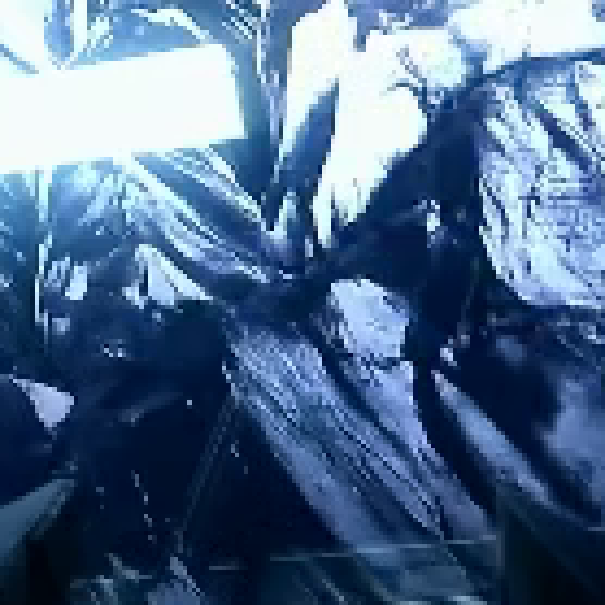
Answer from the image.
Question: What's the range from the camera to the spot at pixel (67, 93)?
Answer: 0.335 m or so.

Question: Check which of the spot at pixel (180, 411) and the spot at pixel (502, 32) is farther from the camera.
Answer: The spot at pixel (180, 411), by depth.

Question: So which is further, the spot at pixel (276, 480) or the spot at pixel (171, 124)?
Answer: The farther one is the spot at pixel (276, 480).

Question: Say the depth of the spot at pixel (71, 341).
Answer: Somewhere near 0.374 m.

Question: In this picture, how far from the camera is the spot at pixel (19, 171)?
Answer: The depth is 0.349 m.

Question: Calculate the distance from the spot at pixel (67, 93) to the spot at pixel (71, 341).
Answer: They're about 0.093 m apart.

